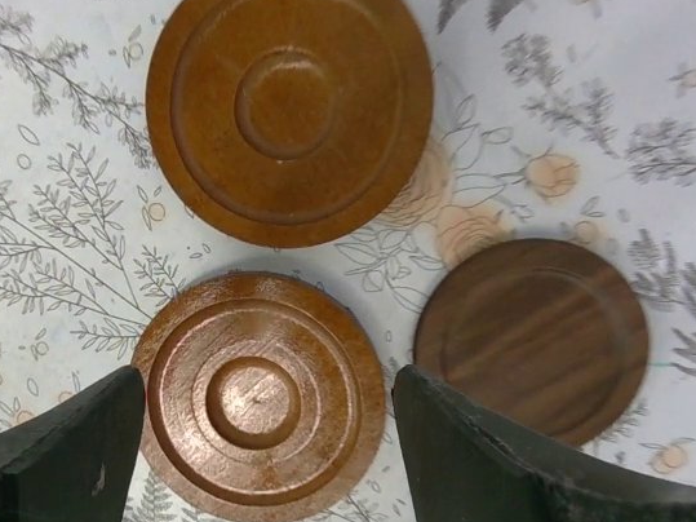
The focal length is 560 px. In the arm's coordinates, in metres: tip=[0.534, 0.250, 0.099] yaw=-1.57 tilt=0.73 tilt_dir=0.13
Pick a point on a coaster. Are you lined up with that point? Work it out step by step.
Coaster: at (258, 397)
Where the gripper would land if lowered straight down: (293, 325)
Gap right in the picture ≈ -0.016 m
Gap up in the picture ≈ -0.033 m
Picture right, in the arm's axes = (cos(yaw), sin(yaw)) = (cos(-1.57), sin(-1.57)) = (0.001, -1.000)
Picture up, in the arm's axes = (-sin(yaw), cos(yaw)) = (1.000, 0.001)
Move = gap right × picture right + gap up × picture up = -0.016 × (0.001, -1.000) + (-0.033) × (1.000, 0.001) = (-0.033, 0.016) m
Goal = tip + move = (0.534, 0.250) + (-0.033, 0.016) = (0.501, 0.266) m
Length of the move = √((-0.033)² + 0.016²) = 0.037 m
Lined up (within 0.02 m)? 0.037 ≥ 0.02, so no
